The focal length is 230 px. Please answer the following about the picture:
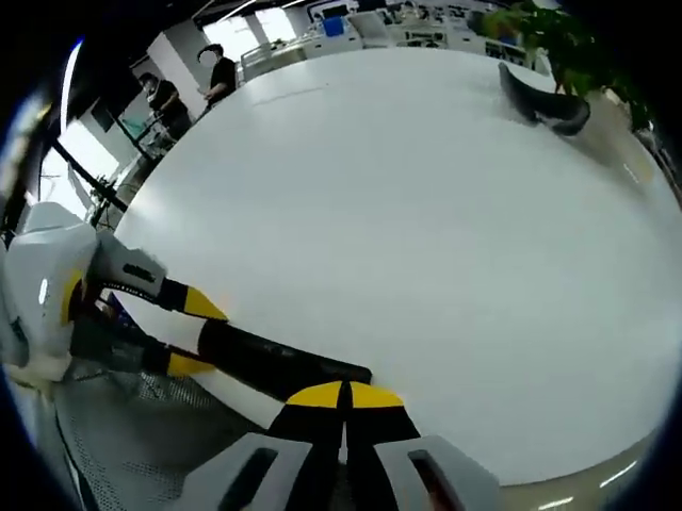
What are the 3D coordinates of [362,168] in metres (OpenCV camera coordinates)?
(0.022, -0.108, 0.215)

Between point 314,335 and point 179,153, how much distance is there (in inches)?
27.95

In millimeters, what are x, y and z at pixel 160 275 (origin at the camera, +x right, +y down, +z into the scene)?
(-128, 2, 120)

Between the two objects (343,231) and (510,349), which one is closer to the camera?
(510,349)

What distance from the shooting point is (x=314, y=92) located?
0.370 meters

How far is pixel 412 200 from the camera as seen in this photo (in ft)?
0.601

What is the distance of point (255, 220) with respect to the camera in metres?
0.224

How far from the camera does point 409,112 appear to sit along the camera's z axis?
0.249 meters

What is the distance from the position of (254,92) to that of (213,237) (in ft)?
2.265

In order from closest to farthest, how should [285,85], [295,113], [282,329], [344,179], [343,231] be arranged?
[282,329] < [343,231] < [344,179] < [295,113] < [285,85]

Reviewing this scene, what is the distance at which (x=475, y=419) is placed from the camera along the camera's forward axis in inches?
4.06

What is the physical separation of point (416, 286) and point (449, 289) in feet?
0.079

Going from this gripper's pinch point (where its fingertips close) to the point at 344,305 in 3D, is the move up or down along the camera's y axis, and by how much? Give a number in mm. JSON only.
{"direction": "up", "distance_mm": 32}

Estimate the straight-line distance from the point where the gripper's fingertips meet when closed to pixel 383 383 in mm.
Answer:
22

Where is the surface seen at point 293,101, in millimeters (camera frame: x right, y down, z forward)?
(-103, -366, 369)

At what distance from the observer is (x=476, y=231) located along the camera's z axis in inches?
6.14

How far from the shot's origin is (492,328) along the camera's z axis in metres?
0.125

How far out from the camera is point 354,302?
160mm

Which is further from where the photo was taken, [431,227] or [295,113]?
[295,113]

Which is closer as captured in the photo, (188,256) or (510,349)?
(510,349)

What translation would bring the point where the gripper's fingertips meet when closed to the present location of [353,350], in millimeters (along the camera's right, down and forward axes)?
(-4, -3, 18)

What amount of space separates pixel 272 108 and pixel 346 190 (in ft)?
1.242

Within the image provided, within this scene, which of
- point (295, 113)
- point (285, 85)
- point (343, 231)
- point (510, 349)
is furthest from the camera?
point (285, 85)

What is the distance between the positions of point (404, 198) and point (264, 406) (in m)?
0.205

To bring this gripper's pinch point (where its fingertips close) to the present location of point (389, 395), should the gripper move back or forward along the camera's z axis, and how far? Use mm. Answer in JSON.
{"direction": "back", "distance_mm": 44}

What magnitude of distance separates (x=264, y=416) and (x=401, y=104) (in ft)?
1.352

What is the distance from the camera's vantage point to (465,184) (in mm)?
177
